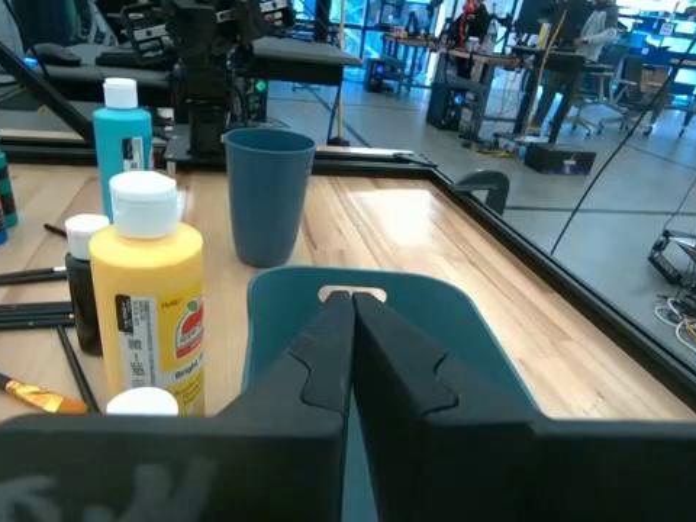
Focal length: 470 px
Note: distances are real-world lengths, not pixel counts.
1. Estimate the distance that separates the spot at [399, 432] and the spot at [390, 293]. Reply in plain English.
The straight-line distance between the spot at [399, 432] and the spot at [390, 293] is 26.3 centimeters.
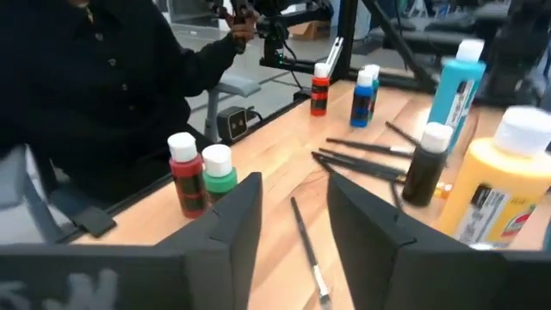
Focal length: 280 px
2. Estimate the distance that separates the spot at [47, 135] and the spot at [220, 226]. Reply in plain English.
The straight-line distance between the spot at [47, 135] and the spot at [220, 226] is 70.0 centimeters.
